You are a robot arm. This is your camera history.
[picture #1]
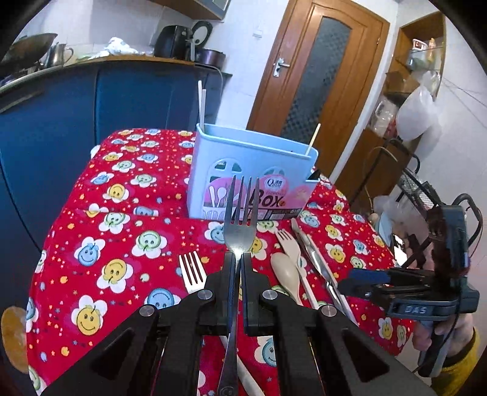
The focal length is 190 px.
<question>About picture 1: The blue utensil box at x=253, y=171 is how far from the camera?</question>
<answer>Relative to the camera, the blue utensil box at x=253, y=171 sits at a depth of 218 mm.</answer>
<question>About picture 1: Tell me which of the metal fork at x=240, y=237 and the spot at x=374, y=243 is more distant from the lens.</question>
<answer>Between the metal fork at x=240, y=237 and the spot at x=374, y=243, the greater distance from the camera belongs to the spot at x=374, y=243.</answer>
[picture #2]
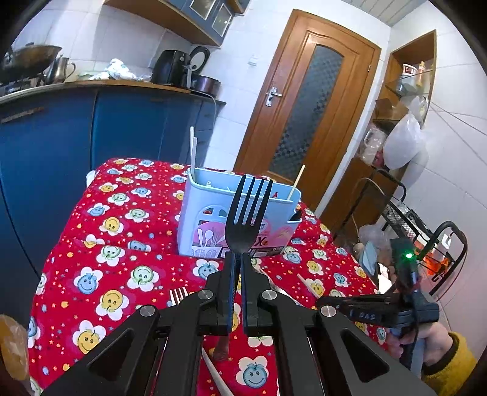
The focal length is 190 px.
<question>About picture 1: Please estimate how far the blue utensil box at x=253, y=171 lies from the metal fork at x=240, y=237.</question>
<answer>The blue utensil box at x=253, y=171 and the metal fork at x=240, y=237 are 109 mm apart.</answer>
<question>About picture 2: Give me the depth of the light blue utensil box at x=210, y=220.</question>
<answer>The light blue utensil box at x=210, y=220 sits 235 mm from the camera.</answer>
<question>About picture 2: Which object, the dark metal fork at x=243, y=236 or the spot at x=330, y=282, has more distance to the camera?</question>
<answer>Of the pair the dark metal fork at x=243, y=236 and the spot at x=330, y=282, the one farther out is the spot at x=330, y=282.</answer>
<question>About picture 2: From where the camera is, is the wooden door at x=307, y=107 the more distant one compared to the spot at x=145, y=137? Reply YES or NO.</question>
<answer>YES.</answer>
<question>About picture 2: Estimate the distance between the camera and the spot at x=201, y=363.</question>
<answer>Measured from the camera, the spot at x=201, y=363 is 137 mm away.</answer>
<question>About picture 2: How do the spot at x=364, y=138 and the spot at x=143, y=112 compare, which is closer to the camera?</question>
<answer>Of the spot at x=364, y=138 and the spot at x=143, y=112, the camera is closer to the spot at x=143, y=112.</answer>
